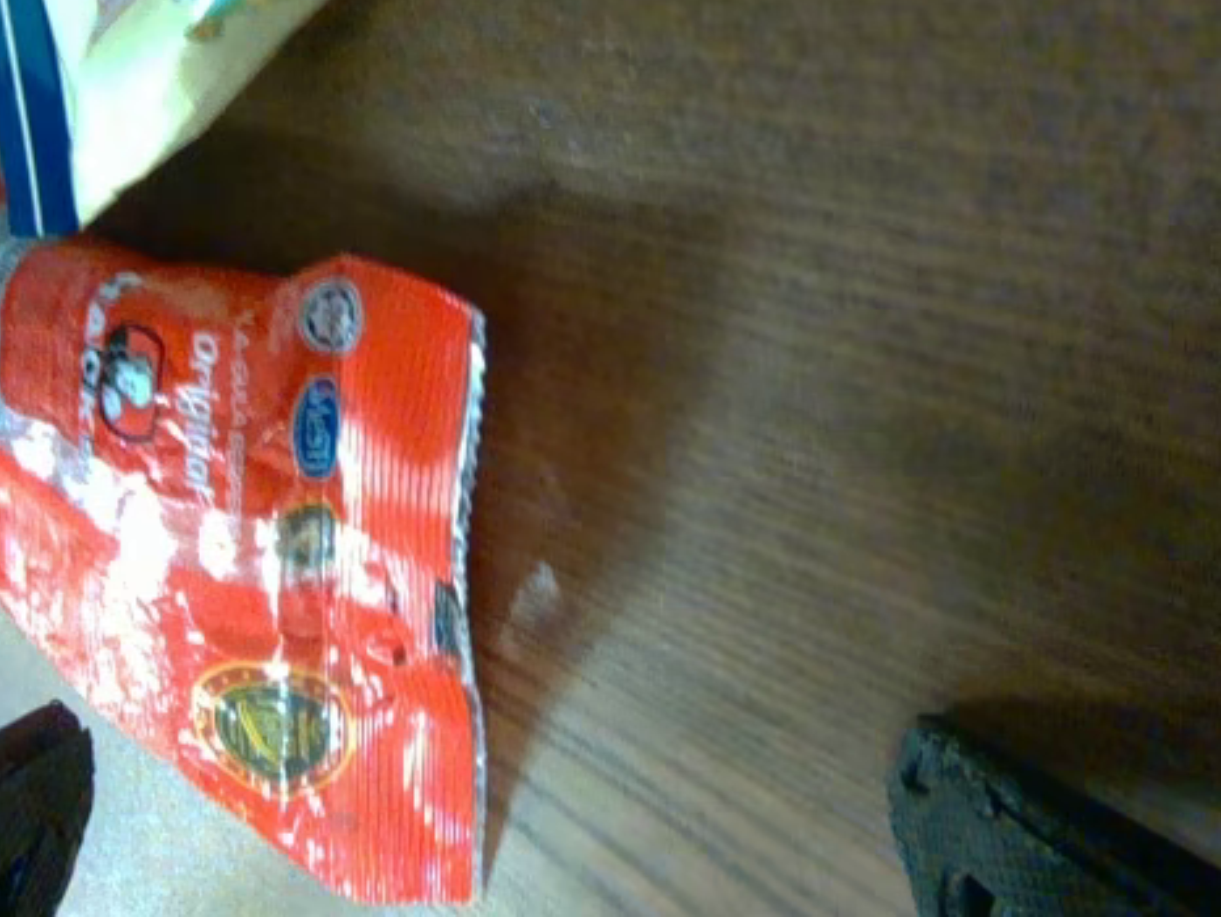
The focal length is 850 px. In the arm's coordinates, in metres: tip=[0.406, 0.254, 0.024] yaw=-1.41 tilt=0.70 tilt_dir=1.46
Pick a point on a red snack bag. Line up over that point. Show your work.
Red snack bag: at (216, 420)
Going straight down, the gripper lands at: (637, 648)
Offset right in the image ≈ -0.054 m
Offset up in the image ≈ 0.030 m
Image right, in the arm's axes = (cos(yaw), sin(yaw)) = (cos(-1.41), sin(-1.41)) = (0.160, -0.987)
Image up, in the arm's axes = (-sin(yaw), cos(yaw)) = (0.987, 0.160)
Move = offset right × image right + offset up × image up = -0.054 × (0.160, -0.987) + 0.030 × (0.987, 0.160) = (0.021, 0.058) m
New position = tip + move = (0.406, 0.254) + (0.021, 0.058) = (0.427, 0.312) m
Length of the move = √(0.021² + 0.058²) = 0.062 m
Lined up before the move (within 0.02 m)? 0.062 ≥ 0.02, so no
